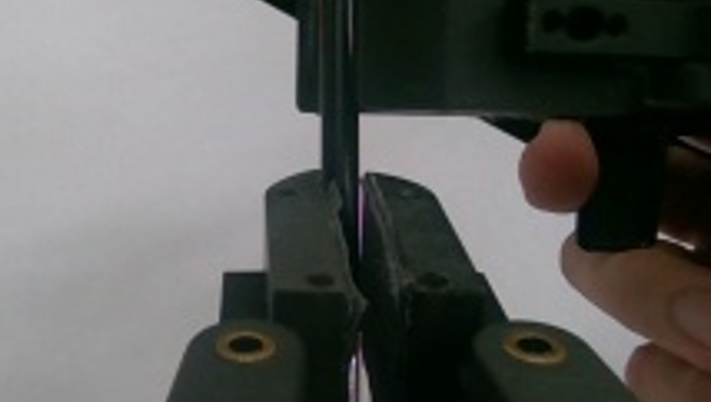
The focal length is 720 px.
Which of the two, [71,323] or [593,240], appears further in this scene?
[71,323]

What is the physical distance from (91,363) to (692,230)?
0.17m

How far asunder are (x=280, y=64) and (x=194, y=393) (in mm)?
415

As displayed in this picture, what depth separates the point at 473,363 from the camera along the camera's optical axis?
7.6 cm

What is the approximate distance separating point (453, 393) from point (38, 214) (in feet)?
0.71

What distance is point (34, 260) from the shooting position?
0.770 ft

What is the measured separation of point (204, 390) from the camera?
0.07 metres

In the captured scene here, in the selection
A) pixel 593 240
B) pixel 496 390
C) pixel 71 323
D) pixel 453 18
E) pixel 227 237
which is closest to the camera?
pixel 496 390

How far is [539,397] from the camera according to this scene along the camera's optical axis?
69mm

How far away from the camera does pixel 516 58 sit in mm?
110

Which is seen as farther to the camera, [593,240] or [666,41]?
[593,240]

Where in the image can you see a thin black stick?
(333, 14)

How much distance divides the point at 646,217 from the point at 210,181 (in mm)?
207

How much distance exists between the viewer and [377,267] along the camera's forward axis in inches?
3.68

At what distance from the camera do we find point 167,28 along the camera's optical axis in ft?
1.47

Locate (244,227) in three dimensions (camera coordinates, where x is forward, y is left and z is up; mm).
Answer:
(301, 47, -11)

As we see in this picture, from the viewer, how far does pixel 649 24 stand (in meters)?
0.11

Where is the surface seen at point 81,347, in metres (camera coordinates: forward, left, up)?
(0.212, 0.084, -0.045)
